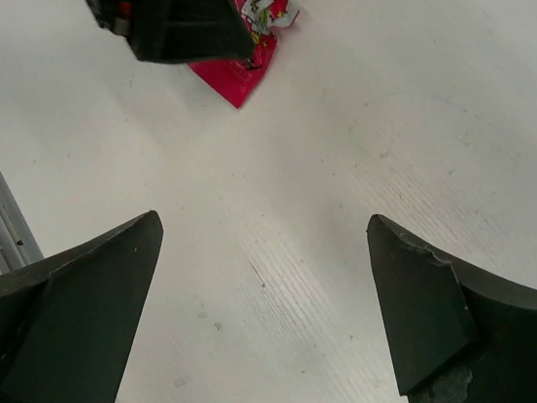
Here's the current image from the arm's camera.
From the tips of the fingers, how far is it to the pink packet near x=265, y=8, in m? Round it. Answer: about 0.20 metres
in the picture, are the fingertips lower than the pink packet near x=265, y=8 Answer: yes
